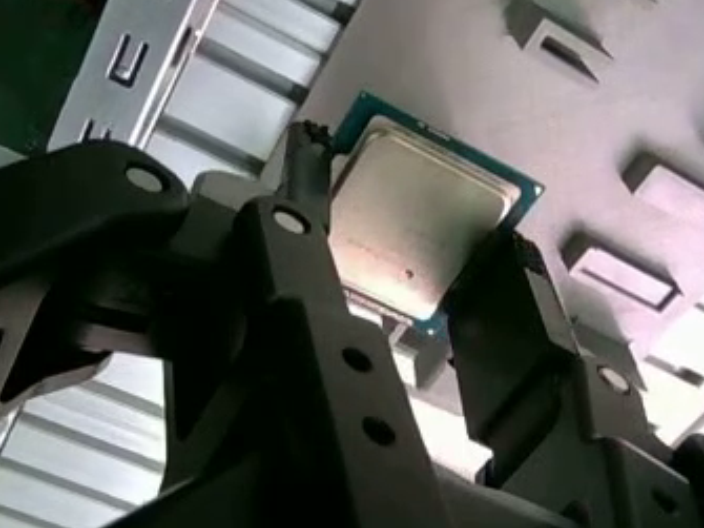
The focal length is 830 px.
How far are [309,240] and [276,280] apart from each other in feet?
0.047

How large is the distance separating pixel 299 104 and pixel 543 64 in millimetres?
105

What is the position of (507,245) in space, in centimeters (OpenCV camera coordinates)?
(2.8, -0.3, 14.9)

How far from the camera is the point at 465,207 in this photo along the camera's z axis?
0.479 feet

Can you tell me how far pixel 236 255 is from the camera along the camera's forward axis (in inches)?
4.30

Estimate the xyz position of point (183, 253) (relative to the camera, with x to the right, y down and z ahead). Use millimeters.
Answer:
(-22, -1, 107)

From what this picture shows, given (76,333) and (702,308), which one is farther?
(702,308)

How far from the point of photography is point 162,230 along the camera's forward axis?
0.107m

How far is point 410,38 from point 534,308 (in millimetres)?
235

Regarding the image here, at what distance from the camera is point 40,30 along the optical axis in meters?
0.316

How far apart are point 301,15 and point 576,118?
126mm

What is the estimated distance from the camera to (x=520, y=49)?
1.141ft

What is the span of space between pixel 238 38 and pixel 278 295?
276 millimetres

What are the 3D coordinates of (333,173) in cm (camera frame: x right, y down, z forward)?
(-0.3, -1.5, 14.3)

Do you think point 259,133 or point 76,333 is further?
point 259,133

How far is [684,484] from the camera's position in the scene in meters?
0.099

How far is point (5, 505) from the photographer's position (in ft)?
1.632

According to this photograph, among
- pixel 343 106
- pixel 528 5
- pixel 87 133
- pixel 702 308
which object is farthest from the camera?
pixel 702 308

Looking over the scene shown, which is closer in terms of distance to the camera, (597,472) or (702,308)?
(597,472)

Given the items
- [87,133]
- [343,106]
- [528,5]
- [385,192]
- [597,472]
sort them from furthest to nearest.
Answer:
[343,106] > [528,5] > [87,133] > [385,192] > [597,472]

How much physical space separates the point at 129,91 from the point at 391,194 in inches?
2.80

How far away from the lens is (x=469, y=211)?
5.77 inches

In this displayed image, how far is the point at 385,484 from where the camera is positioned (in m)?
0.074
